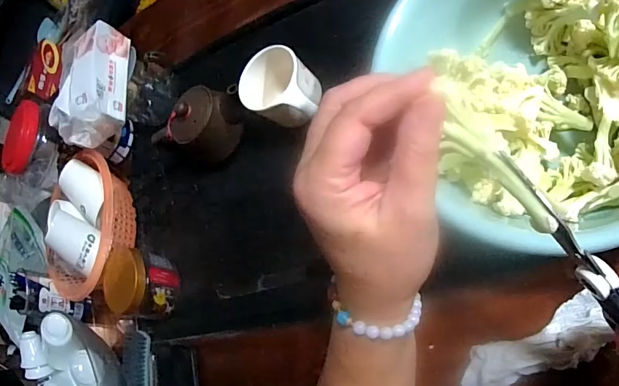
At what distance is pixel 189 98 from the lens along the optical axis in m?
0.532

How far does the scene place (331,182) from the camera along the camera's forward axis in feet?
0.703

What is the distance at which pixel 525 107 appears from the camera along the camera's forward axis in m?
0.335

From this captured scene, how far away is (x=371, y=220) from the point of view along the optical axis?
0.215 meters

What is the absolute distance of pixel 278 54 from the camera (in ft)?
1.694

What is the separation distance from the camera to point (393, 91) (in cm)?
21.0

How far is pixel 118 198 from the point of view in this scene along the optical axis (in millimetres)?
607

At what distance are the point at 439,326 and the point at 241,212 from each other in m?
0.284

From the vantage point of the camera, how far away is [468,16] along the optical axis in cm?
40.9

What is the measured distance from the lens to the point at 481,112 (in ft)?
1.149

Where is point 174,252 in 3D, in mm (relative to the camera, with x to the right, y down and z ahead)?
(-195, 82, 612)

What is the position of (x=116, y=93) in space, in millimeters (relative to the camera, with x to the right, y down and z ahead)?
(-273, -121, 562)

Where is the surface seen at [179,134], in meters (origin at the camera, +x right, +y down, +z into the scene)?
(-0.164, -0.066, 0.538)
